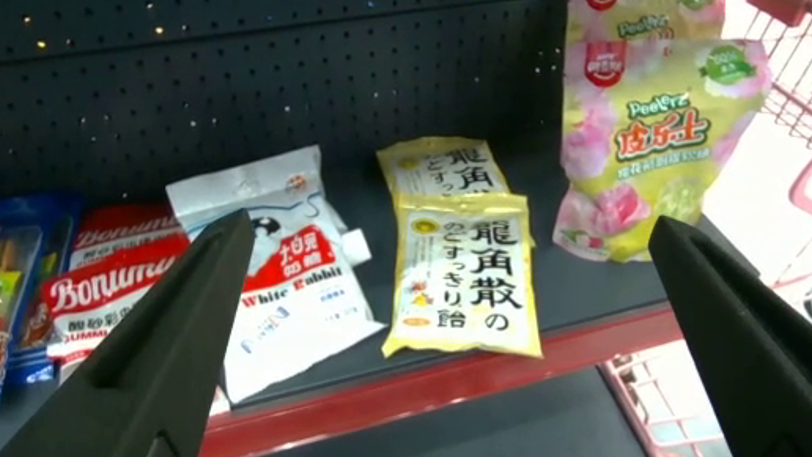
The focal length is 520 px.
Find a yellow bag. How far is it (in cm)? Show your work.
Position in the image: (465, 301)
Edges: (398, 274), (531, 275)
Apparent span = √((531 - 398)² + (275 - 274)²) = 133 px
True span ≈ 12.2 cm
Depth = focal length · true span / apparent span = 520 · 12.2 / 133 = 47.7 cm
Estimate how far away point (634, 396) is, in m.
0.824
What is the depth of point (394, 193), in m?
0.563
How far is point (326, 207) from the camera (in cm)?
49.9
